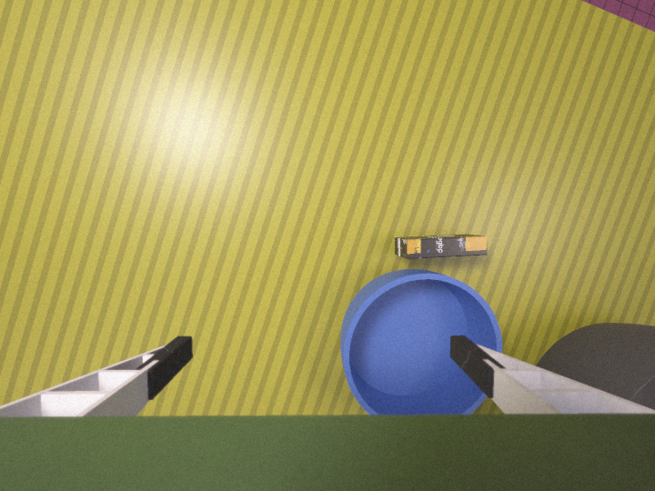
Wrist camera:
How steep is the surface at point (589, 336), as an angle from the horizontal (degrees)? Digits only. 79
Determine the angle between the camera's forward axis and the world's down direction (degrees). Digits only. 6
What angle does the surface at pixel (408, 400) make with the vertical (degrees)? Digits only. 9
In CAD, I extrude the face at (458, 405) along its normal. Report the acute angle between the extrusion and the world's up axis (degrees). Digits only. 89
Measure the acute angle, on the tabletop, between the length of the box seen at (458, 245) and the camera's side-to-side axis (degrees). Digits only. 2
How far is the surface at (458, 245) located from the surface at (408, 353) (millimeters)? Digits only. 113
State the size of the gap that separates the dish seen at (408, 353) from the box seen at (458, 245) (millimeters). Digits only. 10
